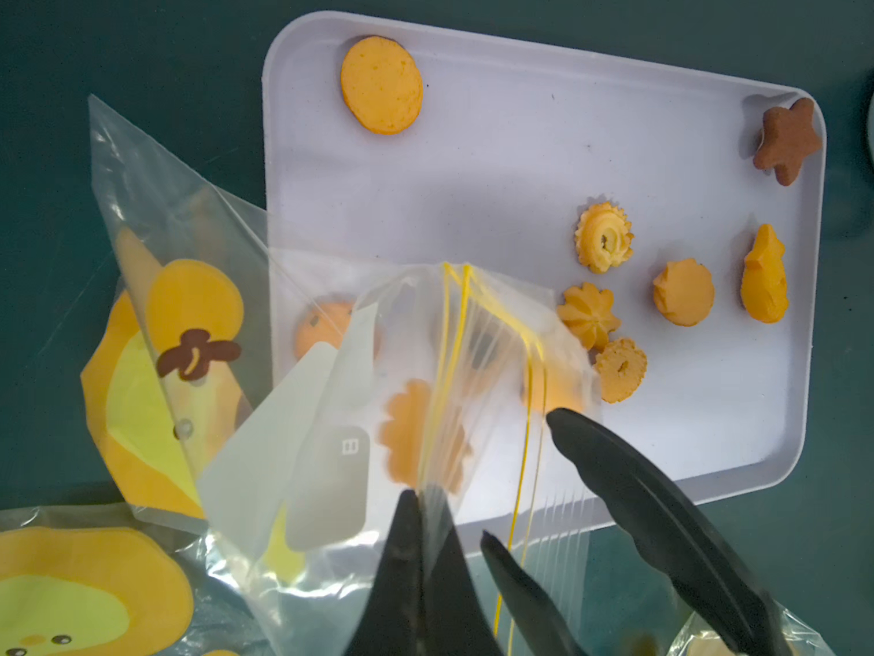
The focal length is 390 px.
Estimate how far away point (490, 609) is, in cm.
23.1
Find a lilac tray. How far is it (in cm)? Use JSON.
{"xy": [501, 159], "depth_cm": 21.9}
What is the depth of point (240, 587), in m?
0.185
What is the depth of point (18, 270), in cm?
16.4
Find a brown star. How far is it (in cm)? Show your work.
Pixel: (788, 139)
Edges: (761, 169), (814, 104)
Size in the image = √((814 − 761)² + (169 − 104)²) = 84 px
Real size ≈ 5.3 cm
Distance = focal length × real size ÷ size in the image = 390 × 5.3 ÷ 84 = 24.6 cm
